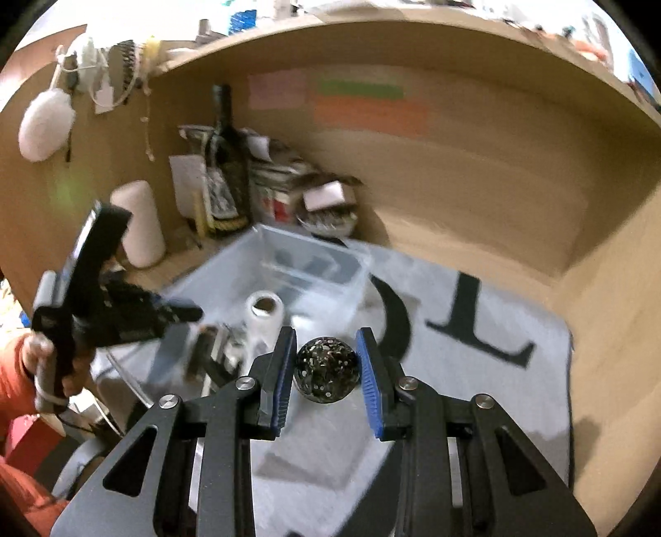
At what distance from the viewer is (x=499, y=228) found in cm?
35.8

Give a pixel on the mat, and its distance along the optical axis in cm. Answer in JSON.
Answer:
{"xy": [455, 372], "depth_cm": 24.7}

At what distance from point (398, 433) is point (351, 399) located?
17.7cm

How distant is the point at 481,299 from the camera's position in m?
0.337

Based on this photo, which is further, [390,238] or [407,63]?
[390,238]

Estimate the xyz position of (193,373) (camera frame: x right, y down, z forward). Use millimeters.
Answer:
(-134, 101, 223)

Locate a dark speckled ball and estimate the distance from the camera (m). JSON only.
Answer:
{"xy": [326, 369], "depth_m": 0.108}

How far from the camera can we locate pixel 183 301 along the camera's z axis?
0.242 metres

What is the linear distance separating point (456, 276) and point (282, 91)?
1.578 feet

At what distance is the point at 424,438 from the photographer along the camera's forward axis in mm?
53

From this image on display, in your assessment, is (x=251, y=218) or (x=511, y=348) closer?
(x=511, y=348)

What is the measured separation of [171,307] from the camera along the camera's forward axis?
0.701 feet

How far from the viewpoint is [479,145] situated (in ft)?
1.015

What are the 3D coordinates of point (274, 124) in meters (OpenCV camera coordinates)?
(-0.105, -0.317, 0.466)

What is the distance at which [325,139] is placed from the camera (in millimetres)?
437

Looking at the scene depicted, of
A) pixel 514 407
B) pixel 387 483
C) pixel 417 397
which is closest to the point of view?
pixel 417 397

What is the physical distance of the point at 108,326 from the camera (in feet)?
0.426

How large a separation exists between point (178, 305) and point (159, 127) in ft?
1.283

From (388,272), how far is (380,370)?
1.030 ft

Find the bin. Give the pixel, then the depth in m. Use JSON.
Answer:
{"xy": [314, 264], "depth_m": 0.333}
